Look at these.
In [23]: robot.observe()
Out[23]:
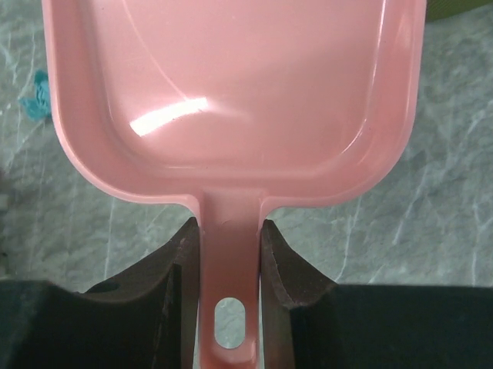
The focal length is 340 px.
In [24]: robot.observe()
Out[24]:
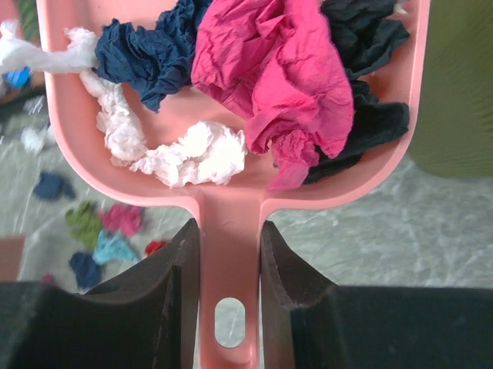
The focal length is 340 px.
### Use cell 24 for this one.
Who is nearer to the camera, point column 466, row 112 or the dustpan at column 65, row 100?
The nearer one is the dustpan at column 65, row 100.

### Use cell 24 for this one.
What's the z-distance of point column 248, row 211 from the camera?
Looks like 0.131 m.

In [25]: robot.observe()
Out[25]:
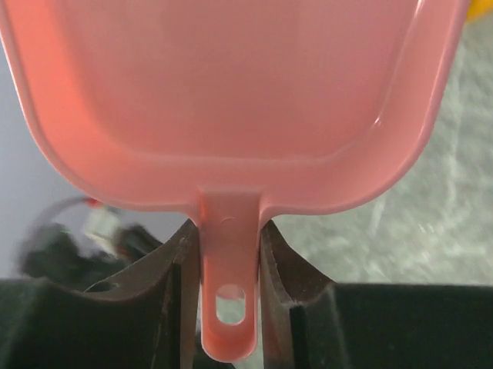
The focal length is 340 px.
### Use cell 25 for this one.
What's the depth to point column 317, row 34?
0.124 m or so.

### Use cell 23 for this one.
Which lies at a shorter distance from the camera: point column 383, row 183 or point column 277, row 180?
Point column 277, row 180.

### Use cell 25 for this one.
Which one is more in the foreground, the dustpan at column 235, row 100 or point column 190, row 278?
Point column 190, row 278, it seems.

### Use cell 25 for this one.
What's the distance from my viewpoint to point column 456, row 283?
Its depth is about 0.378 m.

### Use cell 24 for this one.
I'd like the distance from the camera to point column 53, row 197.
About 0.506 m from the camera.

